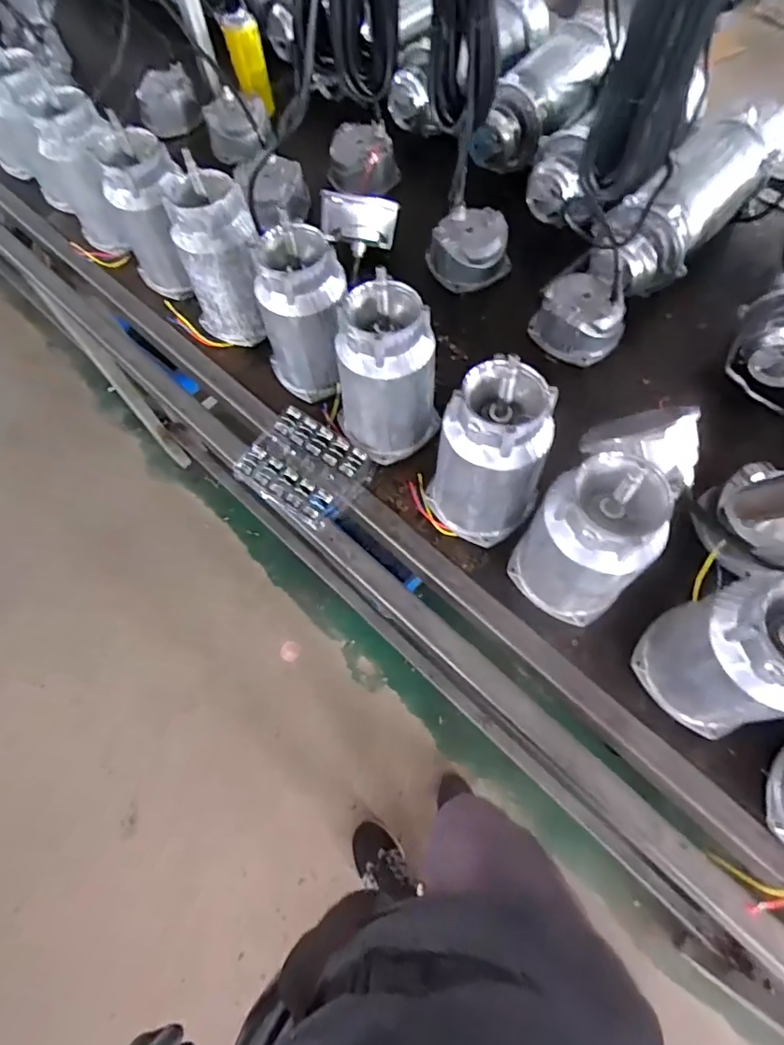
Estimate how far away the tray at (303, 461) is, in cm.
74.9
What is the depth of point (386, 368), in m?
0.628
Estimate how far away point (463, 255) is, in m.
0.859
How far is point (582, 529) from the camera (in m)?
0.519
